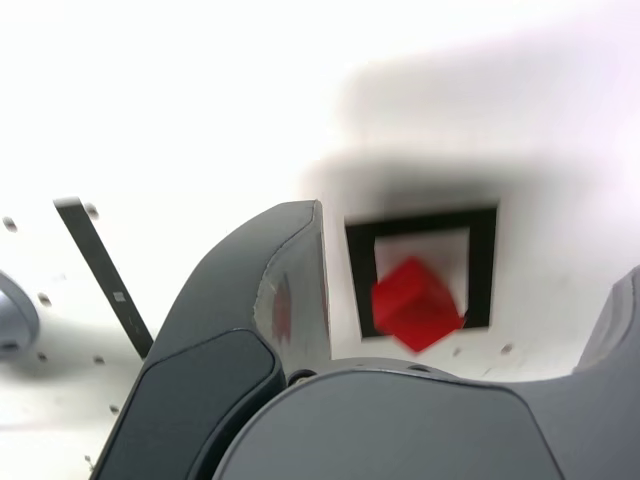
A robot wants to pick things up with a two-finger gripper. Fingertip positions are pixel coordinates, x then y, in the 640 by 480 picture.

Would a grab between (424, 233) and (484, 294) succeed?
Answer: No

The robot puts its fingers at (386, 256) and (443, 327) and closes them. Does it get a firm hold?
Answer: Yes

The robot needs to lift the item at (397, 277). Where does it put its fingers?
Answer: [[372, 325], [445, 254]]

